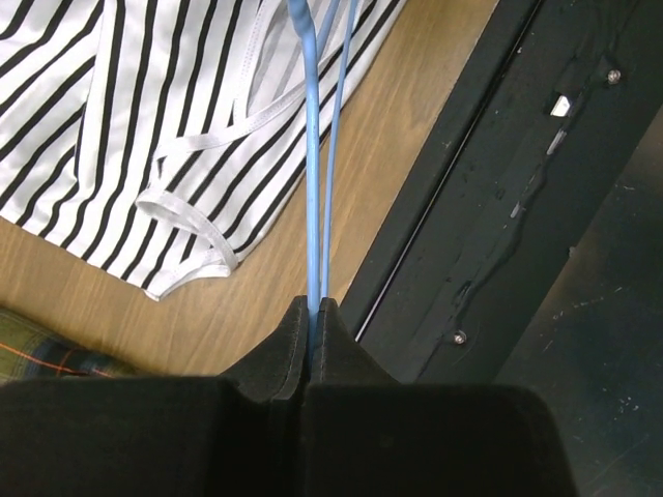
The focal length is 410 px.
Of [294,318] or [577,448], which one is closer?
[294,318]

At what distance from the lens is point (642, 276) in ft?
1.131

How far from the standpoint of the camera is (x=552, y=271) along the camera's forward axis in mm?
345

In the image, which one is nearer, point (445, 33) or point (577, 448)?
point (445, 33)

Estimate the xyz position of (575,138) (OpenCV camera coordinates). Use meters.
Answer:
(0.195, -0.093, 0.325)

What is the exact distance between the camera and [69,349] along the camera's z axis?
13.60 inches

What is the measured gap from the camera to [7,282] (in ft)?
1.158

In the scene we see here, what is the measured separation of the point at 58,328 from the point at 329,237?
0.848ft

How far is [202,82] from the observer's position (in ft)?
1.020

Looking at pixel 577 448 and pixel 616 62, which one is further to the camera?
pixel 577 448

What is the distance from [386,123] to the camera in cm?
32.6

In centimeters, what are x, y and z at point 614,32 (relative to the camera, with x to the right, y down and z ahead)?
(21.6, -17.0, 31.0)

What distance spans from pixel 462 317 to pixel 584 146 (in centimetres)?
17.2

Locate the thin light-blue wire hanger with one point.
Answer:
(313, 186)

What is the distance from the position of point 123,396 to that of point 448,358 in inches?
14.15

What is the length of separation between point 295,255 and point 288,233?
0.77 inches

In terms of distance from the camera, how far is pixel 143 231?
1.118 ft

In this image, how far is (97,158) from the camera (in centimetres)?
32.3
